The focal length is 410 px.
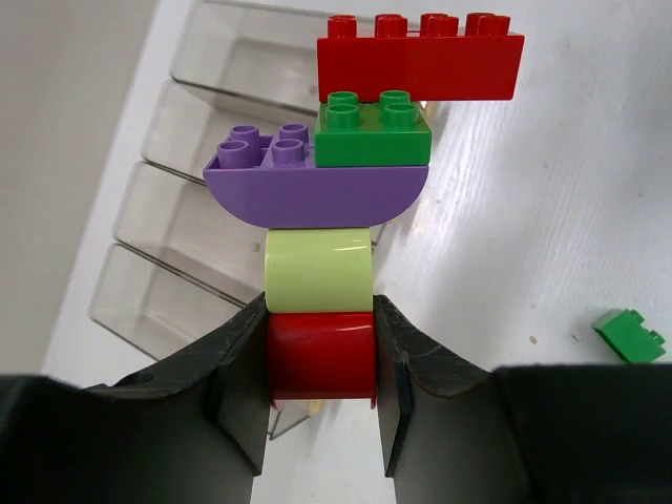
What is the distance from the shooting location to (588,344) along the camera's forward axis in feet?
0.93

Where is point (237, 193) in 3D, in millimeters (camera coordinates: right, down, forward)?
(-29, -18, 117)

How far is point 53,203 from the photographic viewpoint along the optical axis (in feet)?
1.46

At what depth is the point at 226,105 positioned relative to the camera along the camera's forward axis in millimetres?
402

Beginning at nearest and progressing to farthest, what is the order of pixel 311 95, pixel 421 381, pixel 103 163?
pixel 421 381, pixel 311 95, pixel 103 163

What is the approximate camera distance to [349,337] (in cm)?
11.9

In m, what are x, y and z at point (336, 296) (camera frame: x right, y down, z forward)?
(-0.001, 0.011, 0.120)

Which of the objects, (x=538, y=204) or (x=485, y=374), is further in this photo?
(x=538, y=204)

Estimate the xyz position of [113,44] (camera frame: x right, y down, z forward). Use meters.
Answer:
(-0.248, -0.235, 0.447)

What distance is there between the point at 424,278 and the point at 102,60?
0.42 metres

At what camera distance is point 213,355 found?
0.291ft

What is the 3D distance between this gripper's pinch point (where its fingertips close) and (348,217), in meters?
0.04

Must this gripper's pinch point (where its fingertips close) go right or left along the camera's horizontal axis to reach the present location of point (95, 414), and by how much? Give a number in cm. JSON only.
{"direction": "left", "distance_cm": 2.0}

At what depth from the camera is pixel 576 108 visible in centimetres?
30.0

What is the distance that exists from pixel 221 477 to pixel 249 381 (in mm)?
24

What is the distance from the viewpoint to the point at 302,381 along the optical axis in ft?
0.39

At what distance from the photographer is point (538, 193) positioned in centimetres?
30.5

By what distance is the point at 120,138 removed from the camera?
47.8cm

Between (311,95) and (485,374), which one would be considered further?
(311,95)

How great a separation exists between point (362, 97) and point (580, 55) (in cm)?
26.1

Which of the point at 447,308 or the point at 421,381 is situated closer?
the point at 421,381

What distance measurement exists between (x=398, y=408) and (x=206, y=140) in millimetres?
410

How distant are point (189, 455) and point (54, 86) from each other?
1.583ft

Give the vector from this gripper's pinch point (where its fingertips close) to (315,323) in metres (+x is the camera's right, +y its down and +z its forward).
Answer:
(-0.001, 0.003, -0.029)

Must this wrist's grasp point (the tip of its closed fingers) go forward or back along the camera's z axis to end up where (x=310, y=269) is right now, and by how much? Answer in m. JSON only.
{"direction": "back", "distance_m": 0.030}

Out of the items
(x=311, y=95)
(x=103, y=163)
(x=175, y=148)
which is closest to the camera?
(x=311, y=95)

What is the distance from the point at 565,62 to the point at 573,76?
13 millimetres
